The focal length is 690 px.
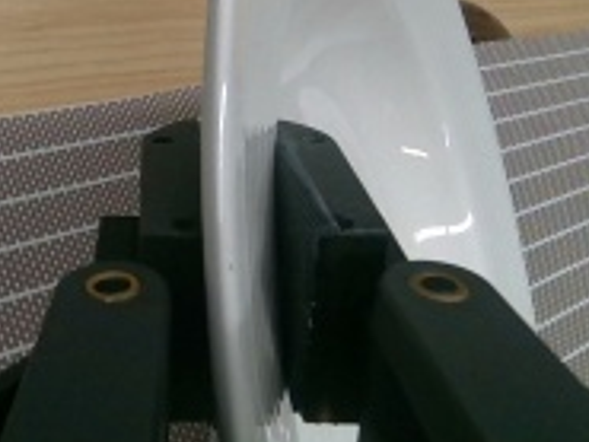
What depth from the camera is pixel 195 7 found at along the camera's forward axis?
0.271 m

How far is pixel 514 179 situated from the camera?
297 millimetres

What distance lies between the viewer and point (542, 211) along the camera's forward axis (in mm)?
298

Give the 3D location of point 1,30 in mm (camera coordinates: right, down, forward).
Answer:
(-99, -65, 218)

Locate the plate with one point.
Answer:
[348,42]

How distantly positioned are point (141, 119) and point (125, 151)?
1.4 centimetres

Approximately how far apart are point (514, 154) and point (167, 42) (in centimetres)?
15.0

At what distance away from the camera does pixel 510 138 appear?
30.9cm

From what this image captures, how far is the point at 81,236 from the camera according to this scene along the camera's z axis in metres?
0.180

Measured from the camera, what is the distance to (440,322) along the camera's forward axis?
7.3cm

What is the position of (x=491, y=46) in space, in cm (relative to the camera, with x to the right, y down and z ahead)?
(8.9, -8.1, 33.4)

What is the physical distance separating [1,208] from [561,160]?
24.2 centimetres

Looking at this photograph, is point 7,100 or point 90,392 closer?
point 90,392

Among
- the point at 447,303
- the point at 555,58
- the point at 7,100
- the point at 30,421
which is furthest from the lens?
the point at 555,58

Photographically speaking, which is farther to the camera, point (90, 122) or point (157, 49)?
point (157, 49)

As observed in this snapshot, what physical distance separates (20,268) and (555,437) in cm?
14.0

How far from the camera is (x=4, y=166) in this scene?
0.176 meters

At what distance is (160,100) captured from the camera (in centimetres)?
21.6
